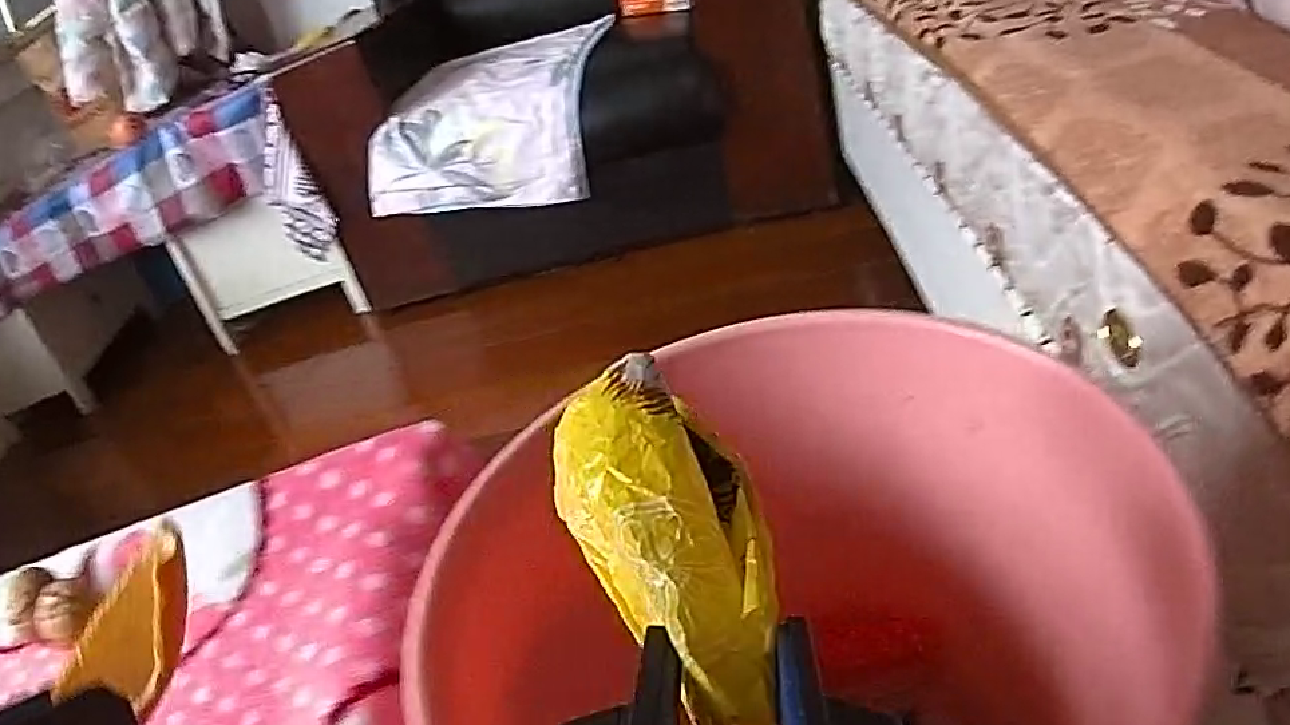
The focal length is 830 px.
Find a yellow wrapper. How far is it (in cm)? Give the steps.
Position in the image: (655, 504)
Edge pixels: (622, 615), (764, 529)
Size in pixels = √((764 - 622)² + (615 - 529)²) = 166 px
Physical size ≈ 2.7 cm
Depth = focal length · physical size / size in pixels = 830 · 2.7 / 166 = 13.5 cm
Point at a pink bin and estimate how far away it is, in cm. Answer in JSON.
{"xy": [937, 475], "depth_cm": 31.2}
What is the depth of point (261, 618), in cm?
28.5
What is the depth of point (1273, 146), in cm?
36.7
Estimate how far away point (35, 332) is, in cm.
146.5
